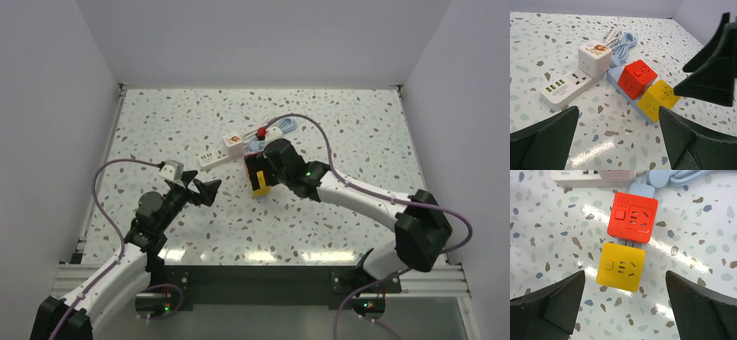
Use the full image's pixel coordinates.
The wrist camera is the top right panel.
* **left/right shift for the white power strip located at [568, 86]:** left 11 centimeters
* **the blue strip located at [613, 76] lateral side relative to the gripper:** left
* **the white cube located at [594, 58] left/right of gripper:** left
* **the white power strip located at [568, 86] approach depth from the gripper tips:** 11 centimeters
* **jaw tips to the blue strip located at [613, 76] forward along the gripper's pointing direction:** 17 centimeters
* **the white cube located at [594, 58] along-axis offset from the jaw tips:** 15 centimeters
